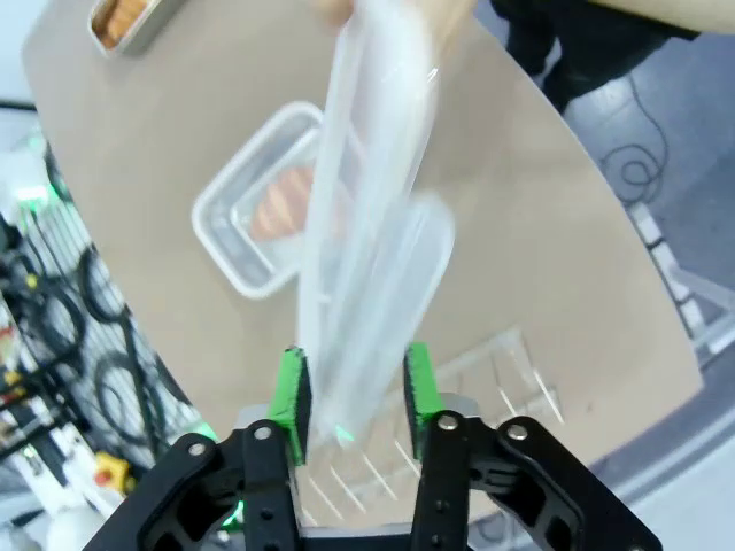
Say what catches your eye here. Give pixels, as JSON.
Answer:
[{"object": "lid", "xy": [368, 230]}]

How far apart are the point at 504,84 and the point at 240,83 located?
1.000ft

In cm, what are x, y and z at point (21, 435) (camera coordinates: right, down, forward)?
(-100.9, 44.1, 85.6)

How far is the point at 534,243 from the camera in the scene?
15.79 inches

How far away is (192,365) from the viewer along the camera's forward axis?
0.55 metres

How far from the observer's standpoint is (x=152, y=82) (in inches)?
19.08

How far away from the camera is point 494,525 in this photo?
1.44 metres

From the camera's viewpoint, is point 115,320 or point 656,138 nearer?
point 115,320

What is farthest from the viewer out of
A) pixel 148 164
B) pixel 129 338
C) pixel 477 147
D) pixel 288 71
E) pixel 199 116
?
pixel 129 338

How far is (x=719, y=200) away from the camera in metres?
1.01

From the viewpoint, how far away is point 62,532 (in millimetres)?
782

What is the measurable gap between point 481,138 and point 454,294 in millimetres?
164

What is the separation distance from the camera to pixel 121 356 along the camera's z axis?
761 millimetres

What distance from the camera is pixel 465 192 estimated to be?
1.345 ft

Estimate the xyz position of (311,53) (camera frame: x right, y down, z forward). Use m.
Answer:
(-0.063, -0.262, 0.422)

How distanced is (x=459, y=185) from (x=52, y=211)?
0.87 m

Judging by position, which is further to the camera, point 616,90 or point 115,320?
point 616,90

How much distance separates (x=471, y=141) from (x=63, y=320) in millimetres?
933
